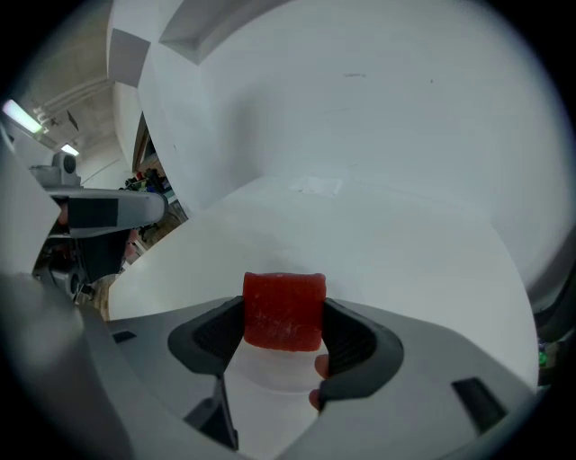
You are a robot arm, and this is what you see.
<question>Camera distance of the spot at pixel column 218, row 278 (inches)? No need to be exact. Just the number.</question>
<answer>8</answer>
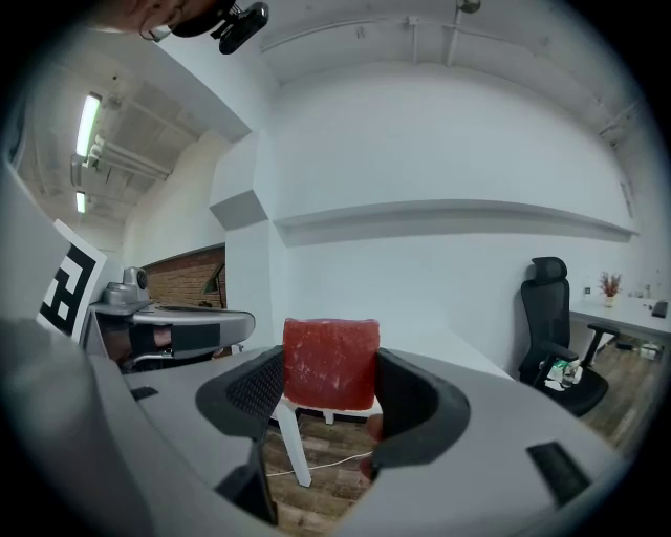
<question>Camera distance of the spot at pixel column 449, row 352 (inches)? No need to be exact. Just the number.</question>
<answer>24</answer>
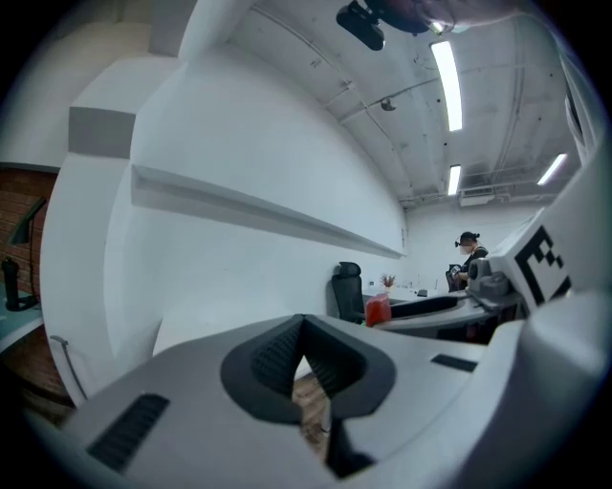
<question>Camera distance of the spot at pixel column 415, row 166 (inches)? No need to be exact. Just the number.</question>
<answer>109</answer>
